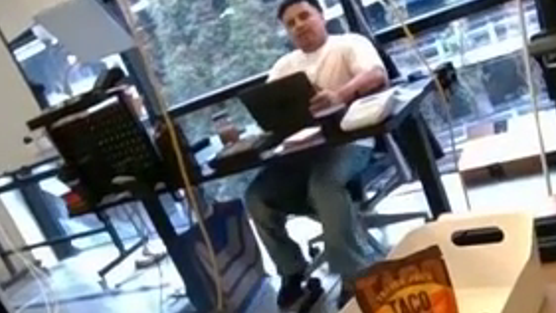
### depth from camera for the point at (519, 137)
3.31 m

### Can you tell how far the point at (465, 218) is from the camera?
0.64 m

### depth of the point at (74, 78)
3.79 m

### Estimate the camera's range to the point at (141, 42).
3.62 m

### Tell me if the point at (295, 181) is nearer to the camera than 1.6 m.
No

